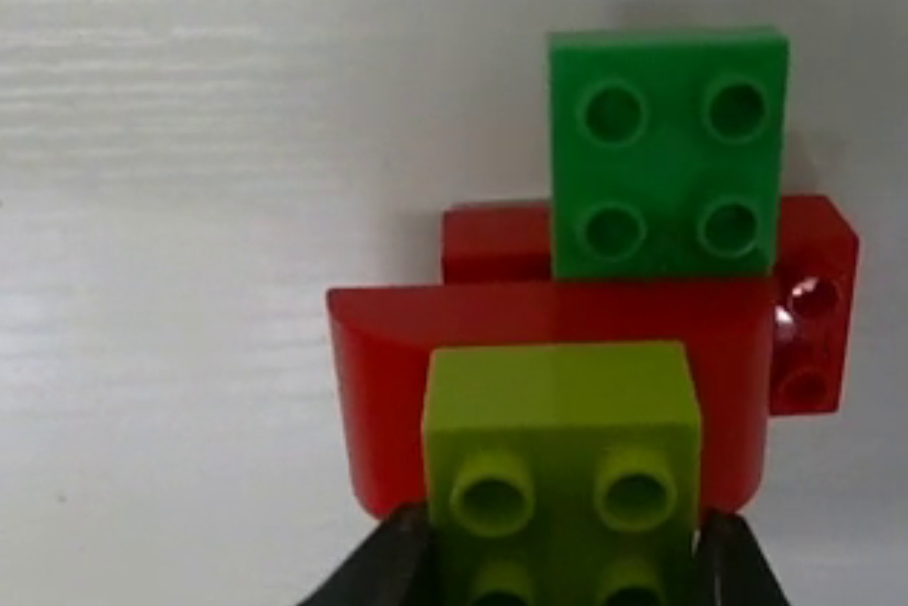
For grasp planning: is the width of the green brick at (667,122) less than 0.7 in? No
So if the yellow-green brick at (563,448) were to go to where the green brick at (667,122) is, what's that move in the camera's left/right, up/down and forward/back? Right 0.5 in / up 1.7 in / forward 0.8 in
